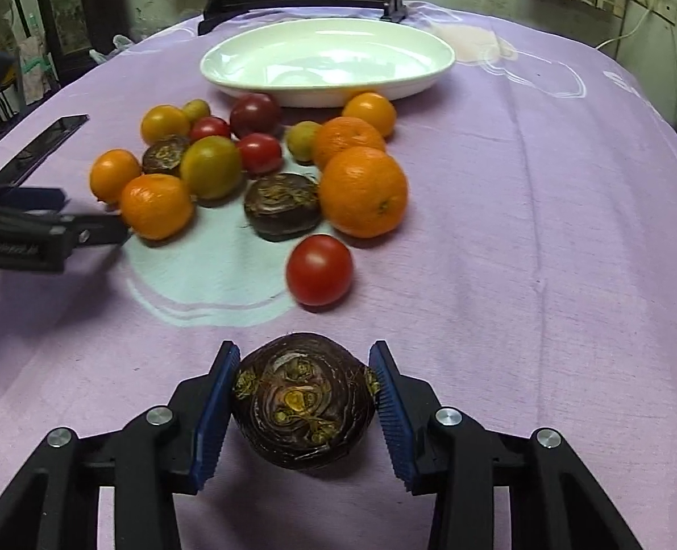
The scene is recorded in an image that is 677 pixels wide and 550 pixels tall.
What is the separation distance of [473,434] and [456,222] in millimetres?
139

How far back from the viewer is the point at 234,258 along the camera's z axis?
0.577 ft

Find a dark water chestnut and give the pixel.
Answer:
(302, 410)

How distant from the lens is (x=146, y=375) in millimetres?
134

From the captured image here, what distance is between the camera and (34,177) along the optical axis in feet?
0.81

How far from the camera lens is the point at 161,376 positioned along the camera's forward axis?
5.28 inches

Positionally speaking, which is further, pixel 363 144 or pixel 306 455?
pixel 363 144

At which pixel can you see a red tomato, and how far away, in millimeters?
(318,271), 144 millimeters

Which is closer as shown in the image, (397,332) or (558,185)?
(397,332)

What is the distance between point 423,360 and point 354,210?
0.242 feet

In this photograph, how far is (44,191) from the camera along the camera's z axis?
193 mm

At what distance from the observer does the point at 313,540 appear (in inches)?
3.84

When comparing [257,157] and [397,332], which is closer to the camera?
[397,332]

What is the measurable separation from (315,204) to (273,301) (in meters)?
0.06

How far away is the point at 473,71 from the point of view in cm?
32.7

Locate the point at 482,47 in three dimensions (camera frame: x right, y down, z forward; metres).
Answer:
(0.200, -0.297, 0.366)

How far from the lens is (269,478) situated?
0.11 m

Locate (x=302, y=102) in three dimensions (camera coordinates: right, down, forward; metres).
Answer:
(-0.025, -0.128, 0.237)

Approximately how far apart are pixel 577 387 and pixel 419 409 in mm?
100
